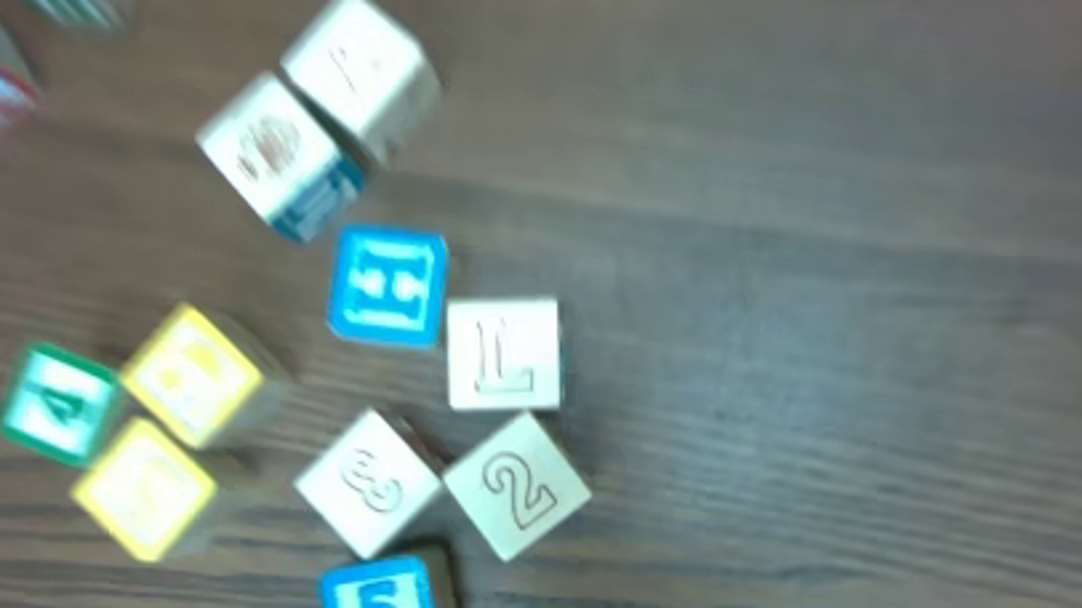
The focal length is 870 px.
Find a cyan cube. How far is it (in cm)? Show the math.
Pixel: (387, 286)
Endpoints: (383, 345), (394, 231)
Size in pixels = √((394 - 383)² + (345 - 231)²) = 115 px
Actual size ≈ 3.2 cm
Depth = focal length × actual size / size in pixels = 870 × 3.2 / 115 = 24.2 cm
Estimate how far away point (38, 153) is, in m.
0.285
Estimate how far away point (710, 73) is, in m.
0.266
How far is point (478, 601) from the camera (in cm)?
26.2
